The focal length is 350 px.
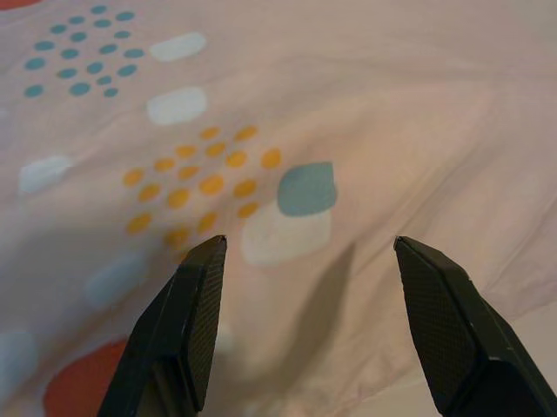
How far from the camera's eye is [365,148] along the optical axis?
5.88 inches

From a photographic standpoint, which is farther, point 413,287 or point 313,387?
point 313,387

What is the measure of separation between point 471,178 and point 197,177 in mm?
123

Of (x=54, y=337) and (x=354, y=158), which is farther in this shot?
(x=354, y=158)

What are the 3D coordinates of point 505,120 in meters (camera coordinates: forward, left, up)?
(0.170, -0.111, 0.041)

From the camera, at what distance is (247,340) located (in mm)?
133

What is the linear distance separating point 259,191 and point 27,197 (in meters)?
0.082

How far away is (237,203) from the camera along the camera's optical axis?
137mm

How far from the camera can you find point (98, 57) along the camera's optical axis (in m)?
0.160

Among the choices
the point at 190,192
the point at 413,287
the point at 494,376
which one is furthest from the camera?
the point at 190,192

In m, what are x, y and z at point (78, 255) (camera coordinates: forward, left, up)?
(0.119, 0.067, -0.018)

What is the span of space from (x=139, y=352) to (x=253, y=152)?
0.091 metres

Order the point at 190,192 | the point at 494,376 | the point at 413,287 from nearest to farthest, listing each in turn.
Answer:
1. the point at 494,376
2. the point at 413,287
3. the point at 190,192

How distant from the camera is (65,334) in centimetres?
11.2

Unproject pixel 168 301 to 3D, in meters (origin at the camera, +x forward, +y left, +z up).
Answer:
(0.077, 0.024, -0.021)

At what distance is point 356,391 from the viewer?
0.155m

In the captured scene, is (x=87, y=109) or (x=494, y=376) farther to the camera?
(x=87, y=109)

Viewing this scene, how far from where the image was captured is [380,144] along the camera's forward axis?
0.151 meters

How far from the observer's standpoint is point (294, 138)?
144 mm

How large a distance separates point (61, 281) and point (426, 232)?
14.2 centimetres

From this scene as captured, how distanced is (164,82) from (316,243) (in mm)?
97

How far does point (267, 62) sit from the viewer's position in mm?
165

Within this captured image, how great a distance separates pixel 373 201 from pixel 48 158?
0.127m
